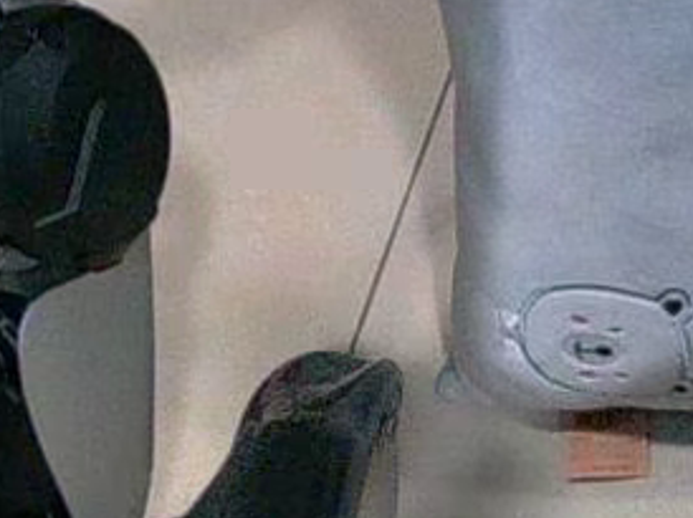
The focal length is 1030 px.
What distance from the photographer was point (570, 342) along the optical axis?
17.82 inches

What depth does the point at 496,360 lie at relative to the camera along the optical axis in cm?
49.1

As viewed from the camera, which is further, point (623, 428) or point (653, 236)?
point (623, 428)

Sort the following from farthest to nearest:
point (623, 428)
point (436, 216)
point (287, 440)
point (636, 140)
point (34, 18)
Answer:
point (436, 216) → point (623, 428) → point (636, 140) → point (34, 18) → point (287, 440)

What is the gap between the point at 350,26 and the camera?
72.6 centimetres

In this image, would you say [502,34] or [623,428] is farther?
[623,428]

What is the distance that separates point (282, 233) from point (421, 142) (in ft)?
0.35

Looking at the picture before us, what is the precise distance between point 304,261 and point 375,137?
0.325 feet

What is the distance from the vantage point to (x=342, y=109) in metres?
0.69

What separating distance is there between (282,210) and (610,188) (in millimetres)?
305

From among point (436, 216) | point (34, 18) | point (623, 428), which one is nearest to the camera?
point (34, 18)

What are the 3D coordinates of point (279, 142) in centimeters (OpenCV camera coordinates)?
(-4.3, -7.7, 69.5)

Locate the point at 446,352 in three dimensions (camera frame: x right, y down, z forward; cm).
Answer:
(5.6, 5.3, 57.4)

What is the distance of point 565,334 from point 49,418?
21.9 centimetres

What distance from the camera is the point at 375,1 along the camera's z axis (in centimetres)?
73.1

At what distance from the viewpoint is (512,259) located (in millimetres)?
443

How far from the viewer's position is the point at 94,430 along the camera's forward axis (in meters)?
0.38

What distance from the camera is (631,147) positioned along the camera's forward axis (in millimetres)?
382

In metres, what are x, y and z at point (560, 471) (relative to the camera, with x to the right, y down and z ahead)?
(0.109, 0.109, 0.512)

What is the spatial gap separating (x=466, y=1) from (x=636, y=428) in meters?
0.24

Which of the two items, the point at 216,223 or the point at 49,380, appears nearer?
the point at 49,380

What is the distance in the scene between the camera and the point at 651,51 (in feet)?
1.17

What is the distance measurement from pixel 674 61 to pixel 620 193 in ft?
0.20
